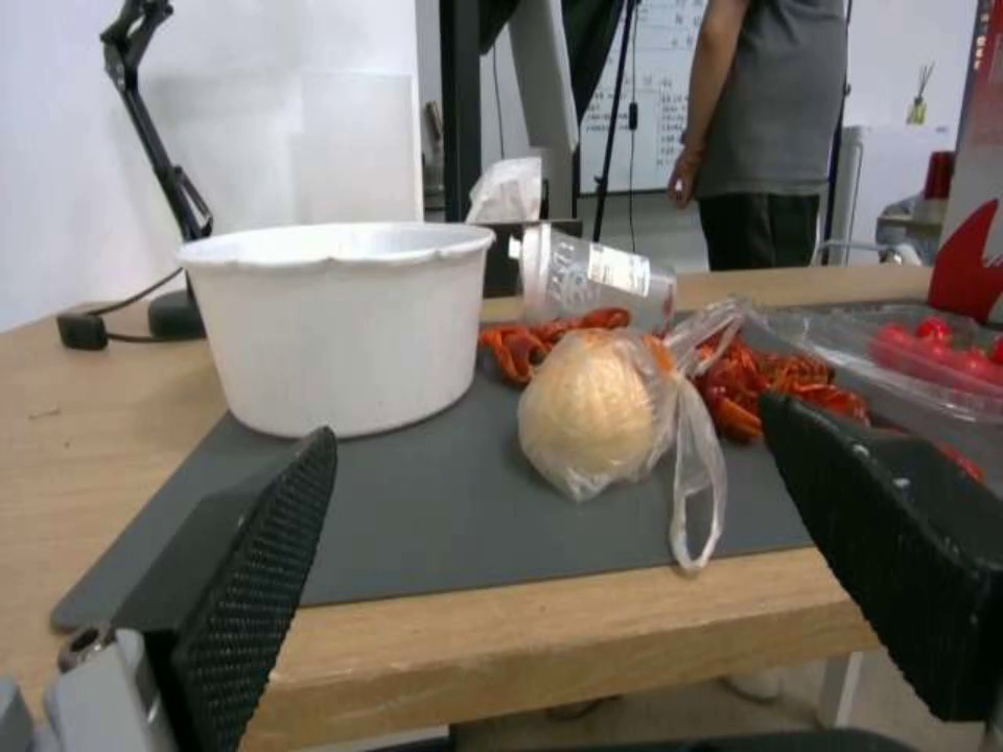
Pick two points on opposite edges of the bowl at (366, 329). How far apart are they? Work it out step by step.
Actual size ≈ 18.9 cm
Opposite edges: (207, 332), (478, 328)
Size in the image = √((478 − 207)² + (332 − 328)²) = 271 px
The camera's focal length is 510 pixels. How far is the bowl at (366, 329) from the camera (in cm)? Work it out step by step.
Depth = focal length × actual size ÷ size in the image = 510 × 18.9 ÷ 271 = 35.6 cm
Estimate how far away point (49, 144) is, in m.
0.70
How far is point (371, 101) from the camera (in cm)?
73.7
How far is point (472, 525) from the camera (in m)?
0.27
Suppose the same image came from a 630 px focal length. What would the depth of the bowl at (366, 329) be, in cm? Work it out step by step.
Depth = focal length × actual size ÷ size in the image = 630 × 18.9 ÷ 271 = 43.9 cm
